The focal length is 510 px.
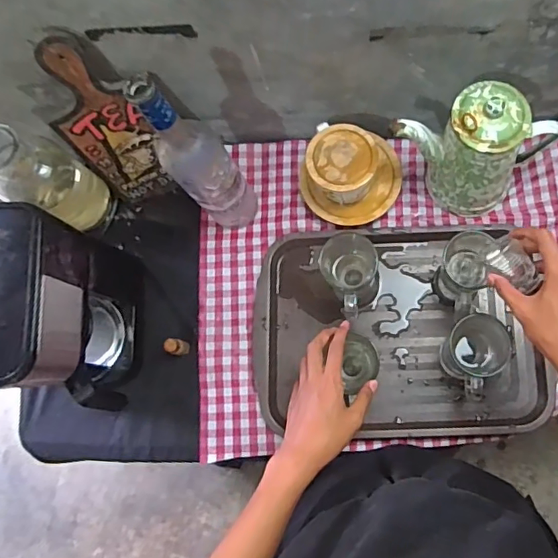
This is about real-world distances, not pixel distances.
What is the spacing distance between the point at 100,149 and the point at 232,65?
22.6 centimetres

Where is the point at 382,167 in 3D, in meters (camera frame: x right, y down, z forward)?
(0.162, -0.172, 0.775)

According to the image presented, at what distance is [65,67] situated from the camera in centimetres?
66.0

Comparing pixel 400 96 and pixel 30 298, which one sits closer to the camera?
pixel 30 298

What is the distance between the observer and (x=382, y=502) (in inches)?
15.91

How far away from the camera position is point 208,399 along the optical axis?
2.588 feet

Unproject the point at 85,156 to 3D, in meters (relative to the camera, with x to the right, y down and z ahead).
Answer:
(-0.265, -0.174, 0.782)

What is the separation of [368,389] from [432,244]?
285mm

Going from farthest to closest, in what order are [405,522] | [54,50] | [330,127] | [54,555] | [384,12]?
[54,555] > [330,127] > [54,50] > [384,12] > [405,522]

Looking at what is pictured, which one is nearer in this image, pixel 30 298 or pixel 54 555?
pixel 30 298

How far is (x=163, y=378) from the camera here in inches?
31.69

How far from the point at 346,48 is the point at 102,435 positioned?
637 mm

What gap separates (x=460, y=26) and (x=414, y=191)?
0.883 ft

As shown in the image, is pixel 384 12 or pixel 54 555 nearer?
pixel 384 12

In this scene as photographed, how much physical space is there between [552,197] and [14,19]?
73.4 centimetres

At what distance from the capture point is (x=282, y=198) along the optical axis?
835 mm

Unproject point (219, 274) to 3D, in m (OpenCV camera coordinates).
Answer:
(-0.087, -0.009, 0.830)

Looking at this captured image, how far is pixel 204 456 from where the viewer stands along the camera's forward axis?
77.7cm

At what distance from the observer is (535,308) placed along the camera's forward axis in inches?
18.78

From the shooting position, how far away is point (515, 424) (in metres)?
0.67

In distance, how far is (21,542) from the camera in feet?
5.08

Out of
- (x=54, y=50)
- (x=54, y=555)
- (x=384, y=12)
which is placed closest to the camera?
(x=384, y=12)

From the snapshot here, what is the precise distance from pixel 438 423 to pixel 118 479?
1108mm
